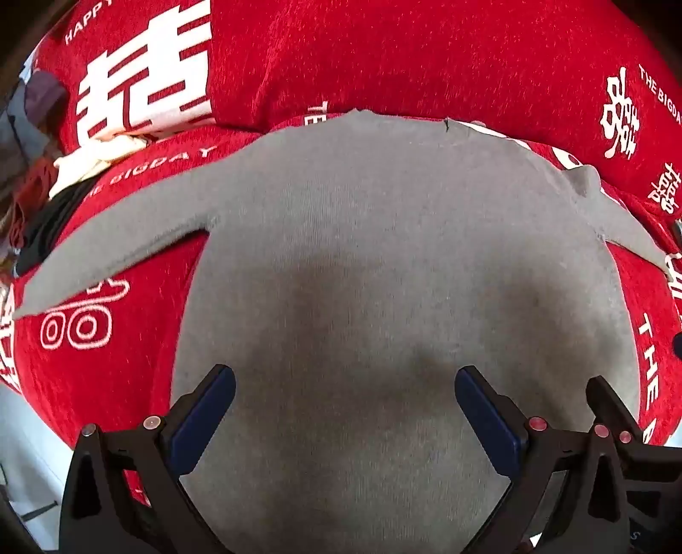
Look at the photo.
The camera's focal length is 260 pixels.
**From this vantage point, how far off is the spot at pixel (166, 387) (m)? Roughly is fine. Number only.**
0.16

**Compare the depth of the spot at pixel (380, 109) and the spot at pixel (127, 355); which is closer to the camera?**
spot at pixel (127, 355)

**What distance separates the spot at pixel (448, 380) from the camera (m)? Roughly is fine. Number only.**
0.14

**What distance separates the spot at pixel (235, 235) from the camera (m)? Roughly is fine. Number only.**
0.20

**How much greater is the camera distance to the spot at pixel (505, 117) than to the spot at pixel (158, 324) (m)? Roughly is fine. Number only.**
0.09

